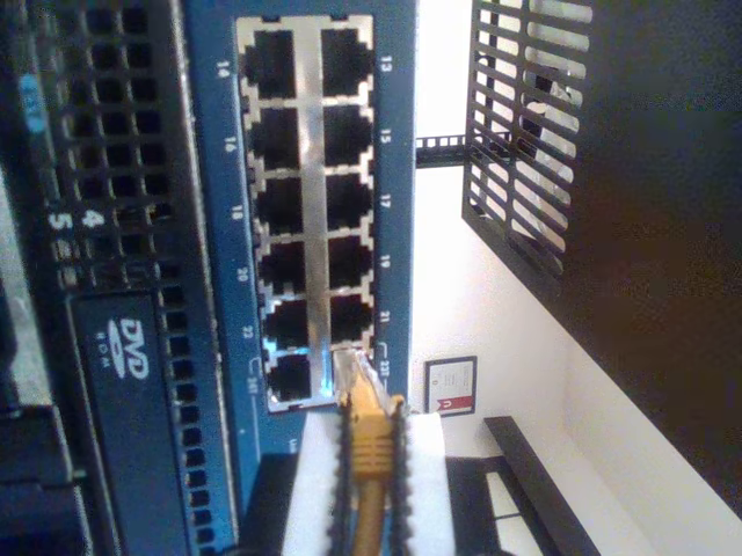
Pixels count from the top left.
the framed notice width: 0.29 meters.
